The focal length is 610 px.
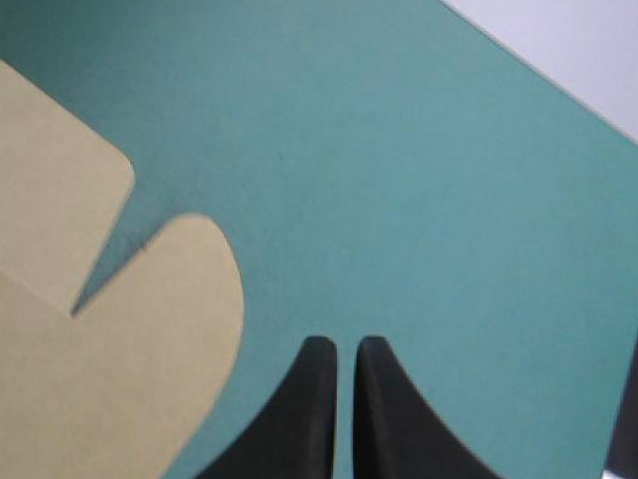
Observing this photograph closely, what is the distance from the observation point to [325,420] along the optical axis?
0.089m

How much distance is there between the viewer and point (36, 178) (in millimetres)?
374

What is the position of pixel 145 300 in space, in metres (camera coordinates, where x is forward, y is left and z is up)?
(0.384, 0.108, -0.038)

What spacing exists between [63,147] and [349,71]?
0.219m

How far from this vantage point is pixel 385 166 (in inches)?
18.60

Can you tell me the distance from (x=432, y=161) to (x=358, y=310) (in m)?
0.141

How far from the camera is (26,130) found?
0.377 meters

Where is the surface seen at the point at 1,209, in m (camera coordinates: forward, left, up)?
(0.363, 0.185, 0.018)

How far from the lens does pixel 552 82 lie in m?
0.564

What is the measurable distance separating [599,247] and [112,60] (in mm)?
432

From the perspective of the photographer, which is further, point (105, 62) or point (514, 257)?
point (514, 257)

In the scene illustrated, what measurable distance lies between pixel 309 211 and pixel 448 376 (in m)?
0.162

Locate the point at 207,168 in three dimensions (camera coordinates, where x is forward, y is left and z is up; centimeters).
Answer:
(41.6, 7.6, 4.8)

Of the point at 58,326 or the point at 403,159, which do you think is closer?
the point at 58,326

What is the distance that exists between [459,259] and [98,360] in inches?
10.73

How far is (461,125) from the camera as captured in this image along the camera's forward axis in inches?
20.07

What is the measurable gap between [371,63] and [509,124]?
0.140 metres

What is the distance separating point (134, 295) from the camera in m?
0.382

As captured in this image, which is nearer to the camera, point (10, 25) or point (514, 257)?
point (10, 25)

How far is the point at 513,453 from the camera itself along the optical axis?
46.5cm

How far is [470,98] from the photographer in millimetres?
520
